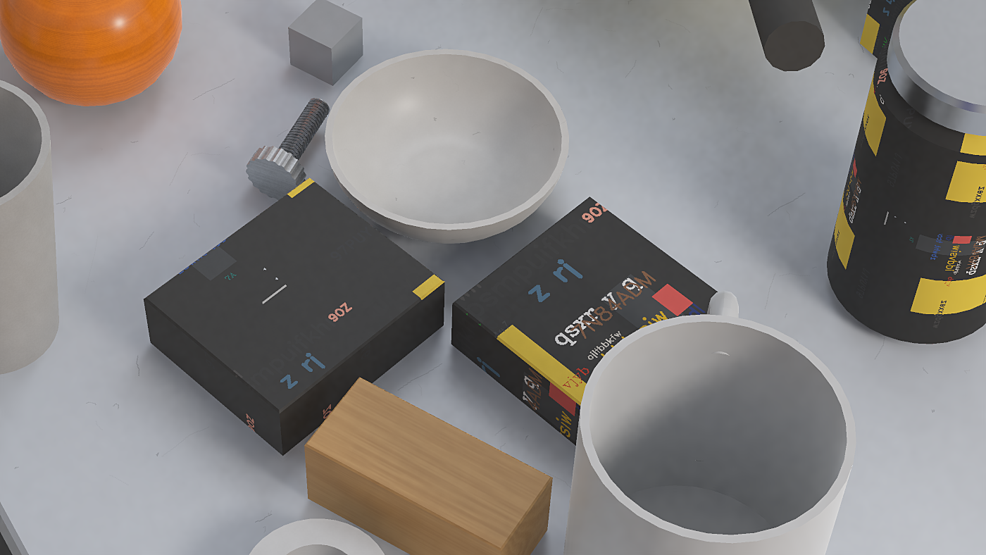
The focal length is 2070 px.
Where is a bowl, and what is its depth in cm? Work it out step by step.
Position in the image: (446, 144)
Opposite edges: (325, 146), (568, 146)
Size in the image = 568 - 325 = 243 px
Actual size ~ 9.9 cm
Distance = focal length * actual size / size in the image = 2070 * 9.9 / 243 = 84.3 cm
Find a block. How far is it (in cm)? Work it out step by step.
Position in the image: (423, 479)
Opposite edges: (317, 430), (537, 545)
Size in the image = sqrt((537 - 317)**2 + (545 - 430)**2) = 248 px
Actual size ~ 9.0 cm
Distance = focal length * actual size / size in the image = 2070 * 9.0 / 248 = 75.1 cm
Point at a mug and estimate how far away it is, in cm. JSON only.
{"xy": [709, 443], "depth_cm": 75.2}
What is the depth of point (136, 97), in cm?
89.6
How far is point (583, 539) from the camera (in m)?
0.693
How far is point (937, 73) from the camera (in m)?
0.728
